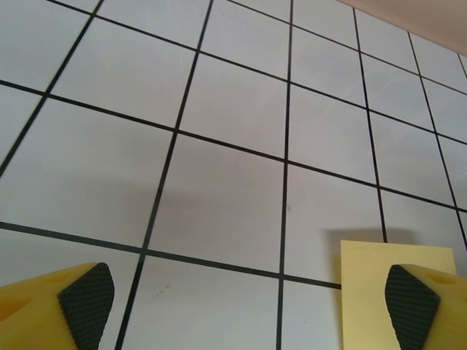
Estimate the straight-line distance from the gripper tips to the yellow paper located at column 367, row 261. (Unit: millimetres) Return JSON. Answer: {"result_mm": 174}
